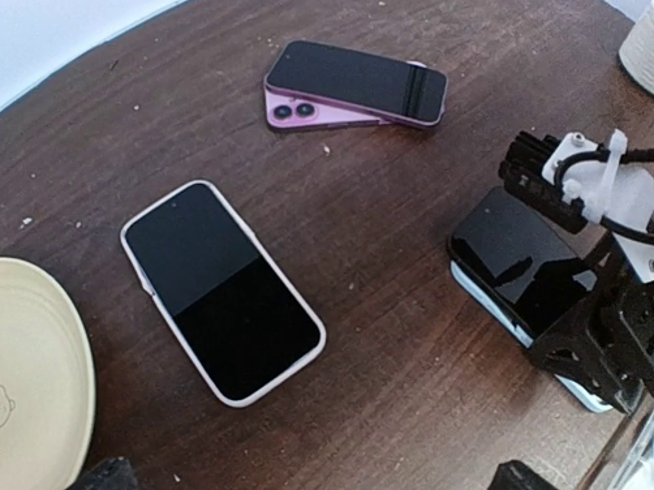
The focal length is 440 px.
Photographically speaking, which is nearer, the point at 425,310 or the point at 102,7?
the point at 425,310

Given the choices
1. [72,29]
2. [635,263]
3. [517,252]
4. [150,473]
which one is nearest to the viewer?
[635,263]

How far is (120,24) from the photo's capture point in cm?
42.5

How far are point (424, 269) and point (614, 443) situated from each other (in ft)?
0.59

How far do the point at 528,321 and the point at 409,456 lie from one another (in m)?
0.11

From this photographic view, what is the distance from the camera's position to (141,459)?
225 millimetres

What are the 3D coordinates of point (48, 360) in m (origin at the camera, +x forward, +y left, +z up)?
(0.245, 0.186, -0.076)

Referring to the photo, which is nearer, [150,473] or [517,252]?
[150,473]

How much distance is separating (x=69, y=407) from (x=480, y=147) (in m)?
0.35

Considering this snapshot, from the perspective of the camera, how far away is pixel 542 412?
0.24m

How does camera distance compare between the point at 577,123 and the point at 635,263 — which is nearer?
the point at 635,263

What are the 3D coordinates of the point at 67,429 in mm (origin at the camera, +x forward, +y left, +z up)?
(224, 162, -114)

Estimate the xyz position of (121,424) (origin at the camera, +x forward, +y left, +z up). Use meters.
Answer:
(0.234, 0.126, -0.110)

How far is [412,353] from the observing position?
25.9 cm

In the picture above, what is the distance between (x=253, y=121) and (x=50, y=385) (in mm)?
251

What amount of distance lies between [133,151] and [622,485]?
43.5 cm

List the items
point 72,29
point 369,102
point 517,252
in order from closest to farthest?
point 517,252, point 369,102, point 72,29

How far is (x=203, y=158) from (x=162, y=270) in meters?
0.10

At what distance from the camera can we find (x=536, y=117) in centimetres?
35.5

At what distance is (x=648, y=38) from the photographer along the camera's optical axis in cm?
35.5

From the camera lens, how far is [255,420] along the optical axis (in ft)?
0.79

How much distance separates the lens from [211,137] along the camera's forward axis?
337 millimetres

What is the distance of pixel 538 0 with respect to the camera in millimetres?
459
